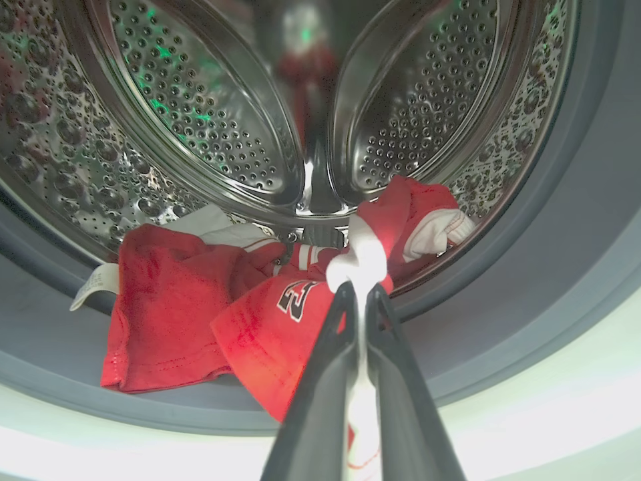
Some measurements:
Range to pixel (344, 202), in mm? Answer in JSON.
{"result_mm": 482}
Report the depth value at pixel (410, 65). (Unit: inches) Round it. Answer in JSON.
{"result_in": 15}
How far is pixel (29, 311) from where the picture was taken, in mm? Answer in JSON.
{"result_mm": 167}
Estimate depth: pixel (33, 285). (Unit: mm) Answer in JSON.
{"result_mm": 176}
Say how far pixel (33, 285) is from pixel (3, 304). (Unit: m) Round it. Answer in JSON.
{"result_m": 0.02}
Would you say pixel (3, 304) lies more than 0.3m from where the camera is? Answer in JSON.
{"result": false}
